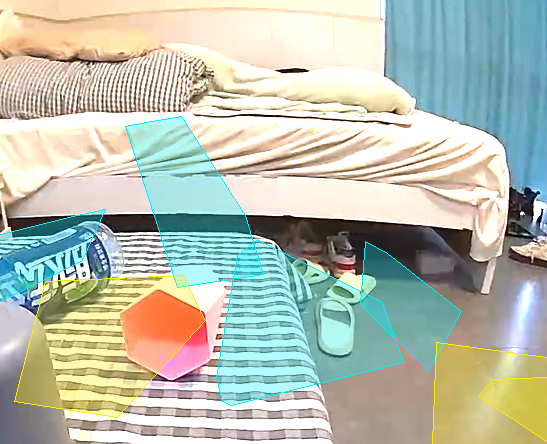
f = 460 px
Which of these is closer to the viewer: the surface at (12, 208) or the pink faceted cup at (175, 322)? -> the pink faceted cup at (175, 322)
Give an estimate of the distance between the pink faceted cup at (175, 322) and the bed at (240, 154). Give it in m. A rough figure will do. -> roughly 1.3 m
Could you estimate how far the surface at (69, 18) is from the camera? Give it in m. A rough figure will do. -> roughly 2.7 m
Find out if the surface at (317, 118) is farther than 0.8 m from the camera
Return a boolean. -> true
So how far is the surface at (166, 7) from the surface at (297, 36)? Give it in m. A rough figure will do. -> roughly 0.9 m
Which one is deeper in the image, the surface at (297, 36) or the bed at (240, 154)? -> the surface at (297, 36)
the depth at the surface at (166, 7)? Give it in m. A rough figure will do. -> roughly 2.8 m
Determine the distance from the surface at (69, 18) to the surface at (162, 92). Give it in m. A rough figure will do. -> roughly 1.7 m
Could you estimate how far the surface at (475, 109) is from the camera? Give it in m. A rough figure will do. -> roughly 3.1 m
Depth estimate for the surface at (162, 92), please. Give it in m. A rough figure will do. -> roughly 1.6 m
